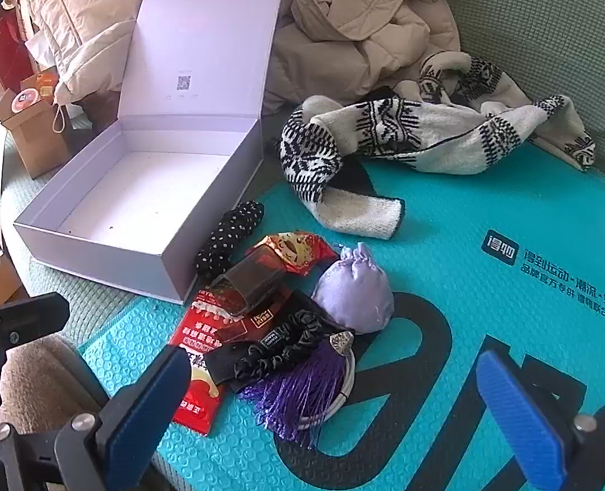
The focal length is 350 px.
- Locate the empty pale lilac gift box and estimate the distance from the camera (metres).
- (134, 201), 0.379 meters
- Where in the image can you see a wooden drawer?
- I can't answer that: there isn't a wooden drawer in the photo.
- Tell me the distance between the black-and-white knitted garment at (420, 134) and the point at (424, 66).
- Roughly 0.189 meters
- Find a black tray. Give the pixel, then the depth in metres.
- This photo doesn't show any black tray.
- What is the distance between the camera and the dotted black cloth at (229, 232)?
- Roughly 0.299 meters
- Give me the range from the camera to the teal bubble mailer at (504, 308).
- Roughly 0.269 meters
